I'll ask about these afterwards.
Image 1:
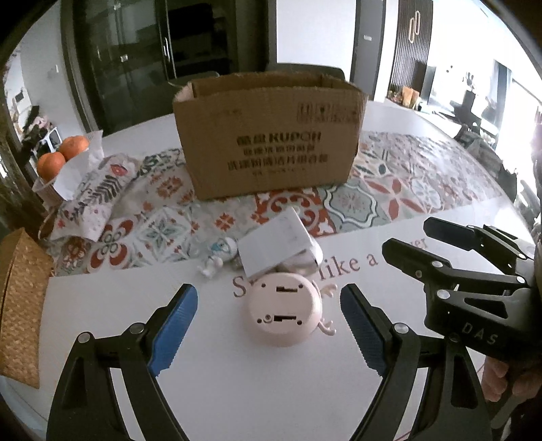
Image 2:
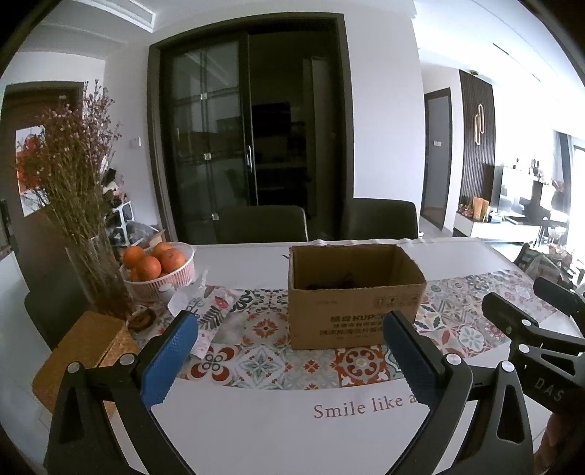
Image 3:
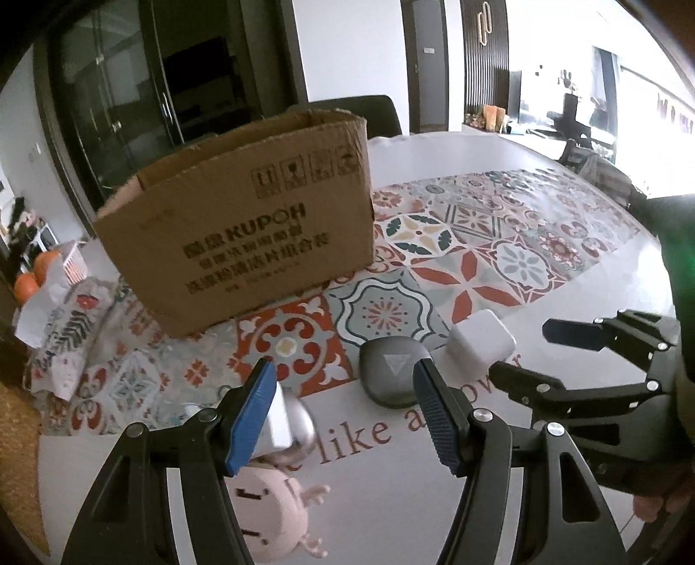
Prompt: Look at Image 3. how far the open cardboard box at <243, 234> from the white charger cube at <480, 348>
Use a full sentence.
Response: A string stretched from the open cardboard box at <243, 234> to the white charger cube at <480, 348> would measure 19.9 cm.

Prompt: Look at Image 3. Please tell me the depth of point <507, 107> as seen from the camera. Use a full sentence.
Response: Point <507, 107> lies at roughly 203.1 cm from the camera.

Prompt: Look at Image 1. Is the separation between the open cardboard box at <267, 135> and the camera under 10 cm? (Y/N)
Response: N

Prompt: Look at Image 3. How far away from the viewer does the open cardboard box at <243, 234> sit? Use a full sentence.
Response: Along the camera's viewing axis, the open cardboard box at <243, 234> is 19.6 cm out.

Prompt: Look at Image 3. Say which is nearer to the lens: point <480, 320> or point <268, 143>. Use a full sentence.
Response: Comparing how far point <480, 320> and point <268, 143> are from the camera, the nearer is point <268, 143>.

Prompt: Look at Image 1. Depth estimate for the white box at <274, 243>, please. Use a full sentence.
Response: Looking through the camera, the white box at <274, 243> is about 21.0 cm away.

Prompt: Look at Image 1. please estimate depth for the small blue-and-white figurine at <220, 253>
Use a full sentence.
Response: Looking through the camera, the small blue-and-white figurine at <220, 253> is about 21.6 cm away.

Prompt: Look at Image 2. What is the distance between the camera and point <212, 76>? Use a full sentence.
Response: From the lens, point <212, 76> is about 129.1 cm away.

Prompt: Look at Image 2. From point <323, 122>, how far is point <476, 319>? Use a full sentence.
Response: From point <323, 122> to point <476, 319> it is 165.8 cm.

